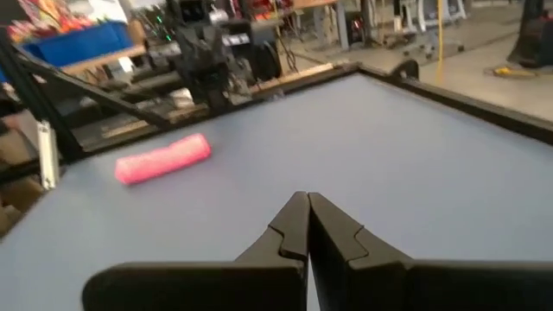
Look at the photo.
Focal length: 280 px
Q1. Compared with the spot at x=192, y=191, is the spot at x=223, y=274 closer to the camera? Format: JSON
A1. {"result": true}

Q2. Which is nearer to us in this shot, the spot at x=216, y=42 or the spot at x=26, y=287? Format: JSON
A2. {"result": "spot at x=26, y=287"}

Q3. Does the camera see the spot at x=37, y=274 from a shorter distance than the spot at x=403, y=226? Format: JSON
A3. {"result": false}

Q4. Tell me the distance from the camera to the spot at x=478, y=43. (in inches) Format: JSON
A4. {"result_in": 113.1}

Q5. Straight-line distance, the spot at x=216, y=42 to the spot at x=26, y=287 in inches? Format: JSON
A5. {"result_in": 17.2}

